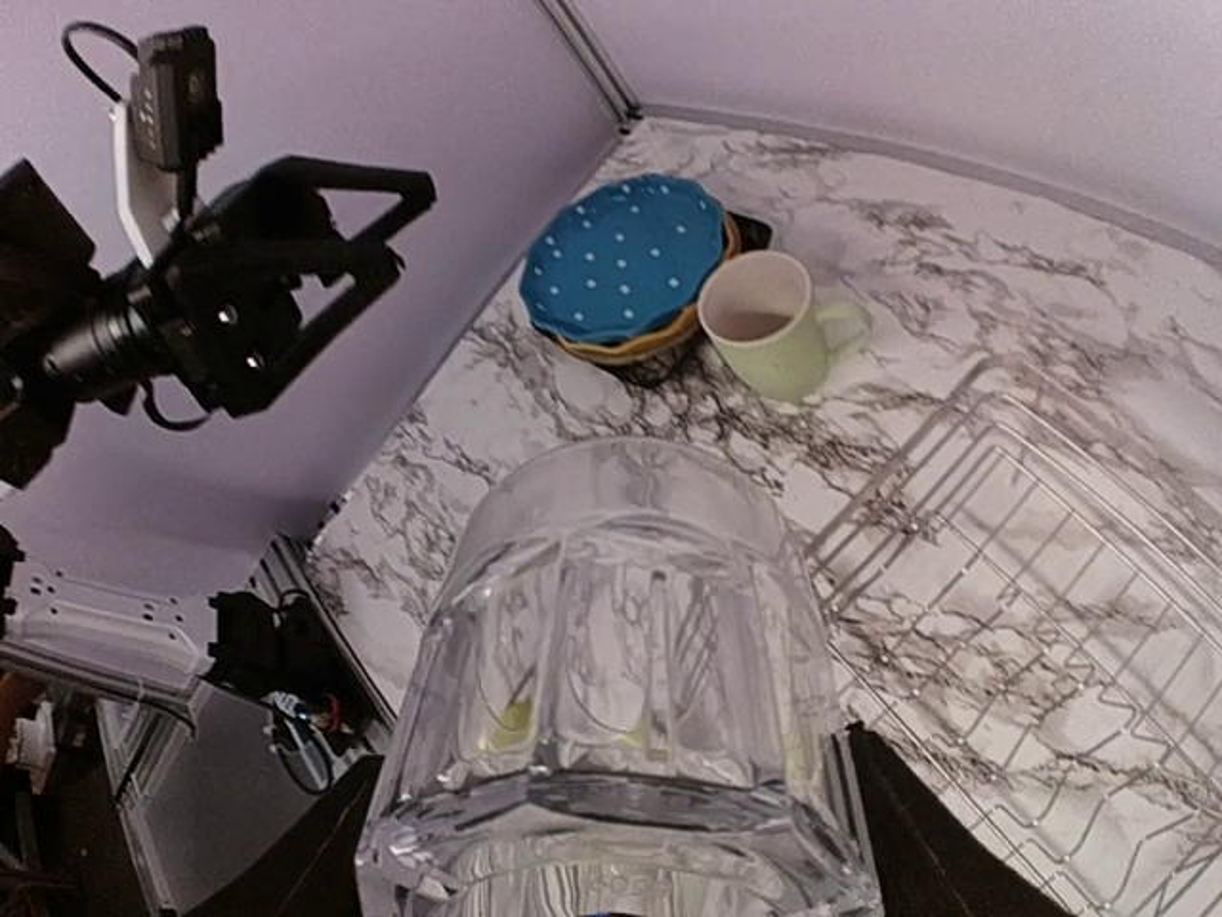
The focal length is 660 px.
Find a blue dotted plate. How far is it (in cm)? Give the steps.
Pixel: (625, 256)
Endpoints: (521, 294), (722, 227)
Apparent size = sqrt((722 - 521)^2 + (294 - 227)^2) = 212 px
Physical size ≈ 19.4 cm
Distance from the camera = focal length * physical size / apparent size = 660 * 19.4 / 212 = 60.4 cm
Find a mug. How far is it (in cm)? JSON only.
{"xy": [760, 316], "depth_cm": 49.4}
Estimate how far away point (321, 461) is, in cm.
78.0
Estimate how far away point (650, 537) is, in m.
0.107
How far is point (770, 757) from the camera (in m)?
0.080
